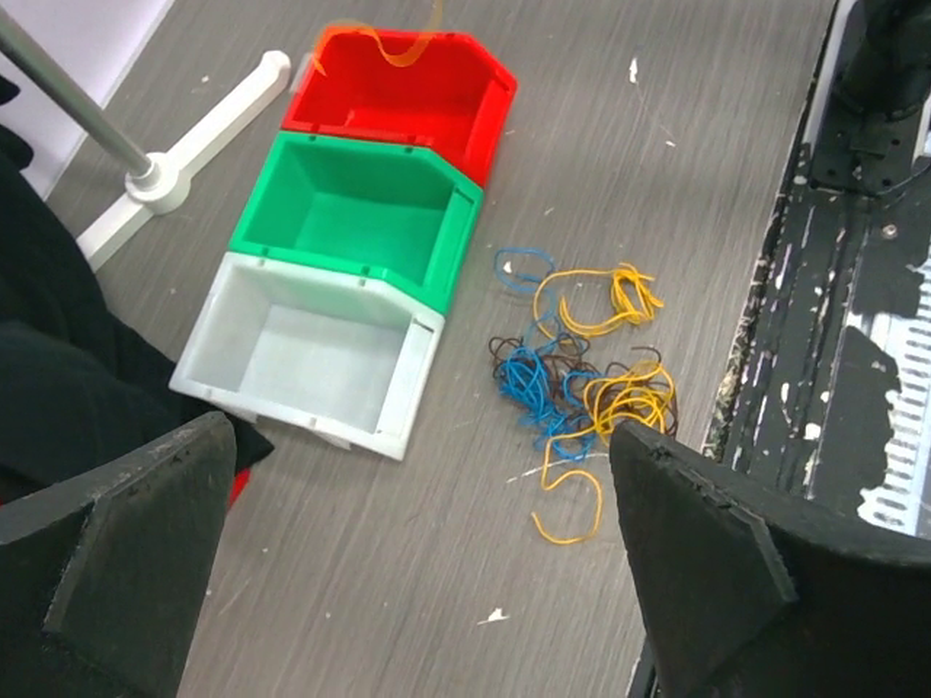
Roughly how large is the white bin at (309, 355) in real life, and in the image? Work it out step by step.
True size: about 18.3 cm
Edges: (200, 315), (424, 383)
Size in pixels = sqrt((424 - 200)^2 + (383 - 315)^2) = 234 px
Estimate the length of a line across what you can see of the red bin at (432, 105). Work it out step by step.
True size: about 17.8 cm
Edges: (323, 67), (503, 119)
Size in pixels = sqrt((503 - 323)^2 + (119 - 67)^2) = 187 px
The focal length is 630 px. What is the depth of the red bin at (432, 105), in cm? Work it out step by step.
Depth = focal length * true size / size in pixels = 630 * 17.8 / 187 = 60.0 cm
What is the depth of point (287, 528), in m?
0.501
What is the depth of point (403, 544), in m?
0.480
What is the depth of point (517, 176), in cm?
57.2
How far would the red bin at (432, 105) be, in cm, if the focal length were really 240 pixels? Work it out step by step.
Depth = focal length * true size / size in pixels = 240 * 17.8 / 187 = 22.8 cm
